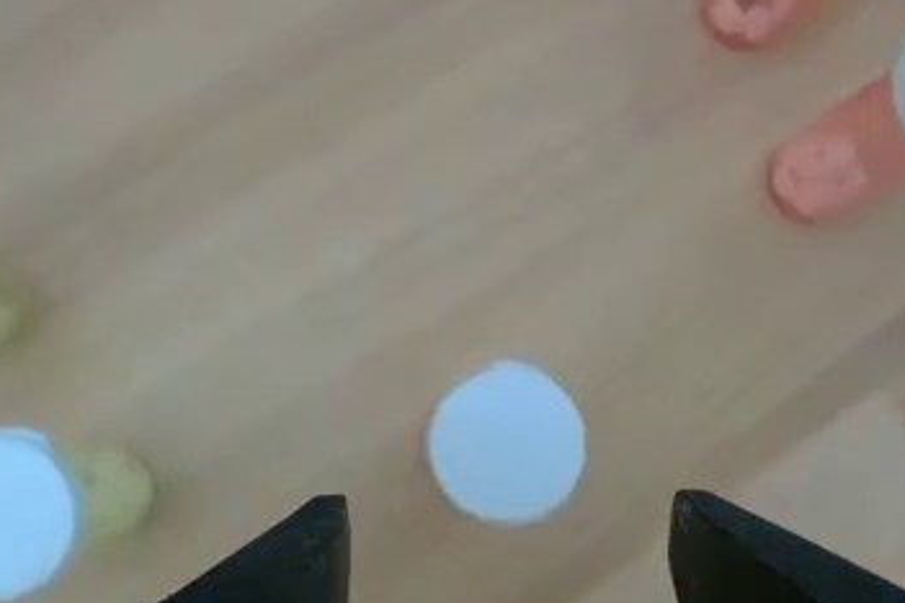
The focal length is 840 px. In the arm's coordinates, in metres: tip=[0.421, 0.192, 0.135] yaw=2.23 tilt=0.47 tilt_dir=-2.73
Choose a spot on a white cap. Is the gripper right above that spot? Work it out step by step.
White cap: at (506, 441)
Spot straight below the gripper: (478, 522)
Error right in the image: about 0.005 m
Error up in the image: about 0.013 m
Image right, in the arm's axes = (cos(yaw), sin(yaw)) = (cos(2.23), sin(2.23)) = (-0.612, 0.790)
Image up, in the arm's axes = (-sin(yaw), cos(yaw)) = (-0.790, -0.612)
Move = error right * image right + error up * image up = 0.005 * (-0.612, 0.790) + 0.013 * (-0.790, -0.612) = (-0.013, -0.004) m
Target = tip + move = (0.421, 0.192) + (-0.013, -0.004) = (0.408, 0.188) m
Distance to move = sqrt((-0.013)^2 + (-0.004)^2) = 0.014 m
Lined up (within 0.02 m)? 0.014 < 0.02, so yes
